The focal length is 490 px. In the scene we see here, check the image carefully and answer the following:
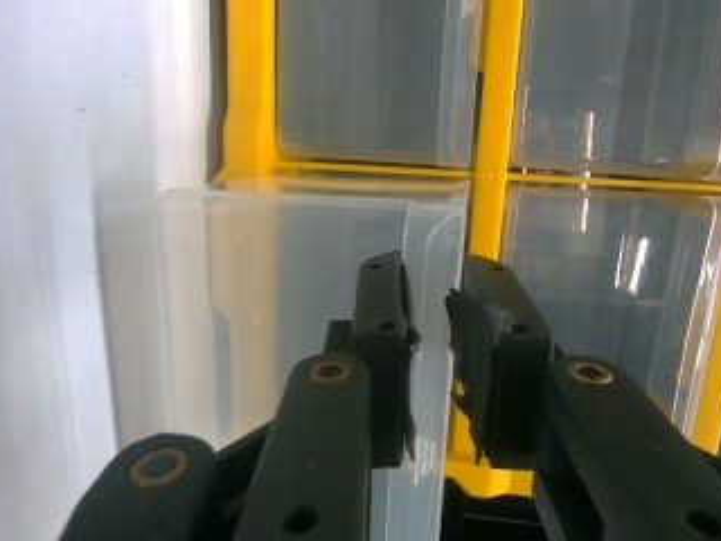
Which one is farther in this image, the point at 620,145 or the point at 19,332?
the point at 620,145

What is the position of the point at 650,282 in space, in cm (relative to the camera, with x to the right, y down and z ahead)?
(11.5, 0.5, 18.9)

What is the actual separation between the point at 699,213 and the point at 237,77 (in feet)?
0.604

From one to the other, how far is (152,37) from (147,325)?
0.095 metres

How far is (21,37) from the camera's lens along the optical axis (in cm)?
11.5

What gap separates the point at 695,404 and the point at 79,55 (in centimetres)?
24.4

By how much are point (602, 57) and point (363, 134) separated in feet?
0.308

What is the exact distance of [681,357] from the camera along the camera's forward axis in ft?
0.624

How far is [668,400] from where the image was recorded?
0.196 m

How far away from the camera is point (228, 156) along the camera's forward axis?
197mm

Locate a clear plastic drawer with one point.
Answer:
(242, 294)

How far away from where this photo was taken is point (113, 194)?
0.490 ft

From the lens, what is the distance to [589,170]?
0.186 meters

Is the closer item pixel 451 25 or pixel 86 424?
pixel 86 424

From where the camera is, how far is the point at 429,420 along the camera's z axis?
0.099 m

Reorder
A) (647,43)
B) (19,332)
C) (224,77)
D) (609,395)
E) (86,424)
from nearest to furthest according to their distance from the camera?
(609,395) → (19,332) → (86,424) → (647,43) → (224,77)

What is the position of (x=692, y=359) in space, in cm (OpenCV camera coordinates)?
(13.3, 3.6, 18.8)

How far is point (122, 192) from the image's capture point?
15.4 cm
